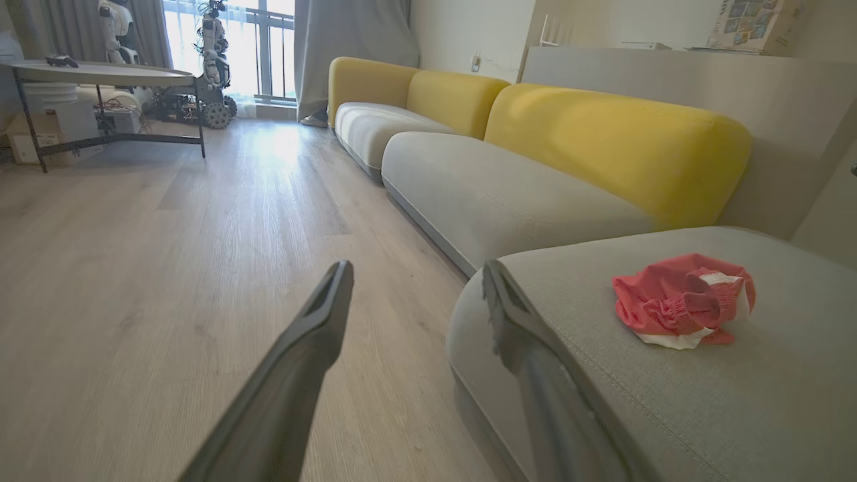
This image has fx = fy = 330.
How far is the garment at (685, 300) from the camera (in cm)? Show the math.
True size ≈ 12.2 cm
Opposite edges: (679, 256), (692, 347)
Size in pixels = √((692 - 679)² + (347 - 256)²) = 92 px
Depth = focal length × true size / size in pixels = 330 × 12.2 / 92 = 43.8 cm
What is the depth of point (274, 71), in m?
3.387
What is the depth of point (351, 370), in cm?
73.3
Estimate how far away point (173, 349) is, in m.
0.713
